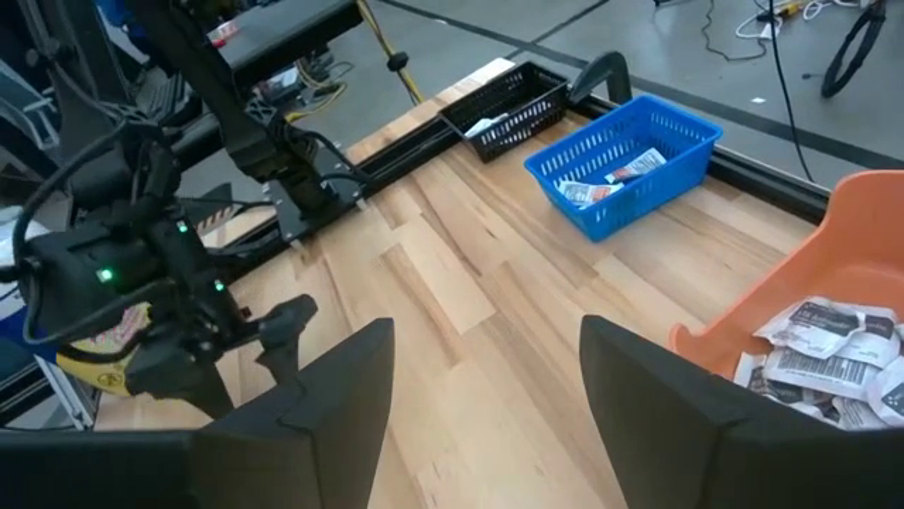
To look directly at the orange bin at 845,266, should a person sharing the camera's viewpoint turn right or left? Answer: right
If I push the white packet at 836,375 from its left side, will it move away from the centre or toward the centre of the photo? Answer: away from the centre
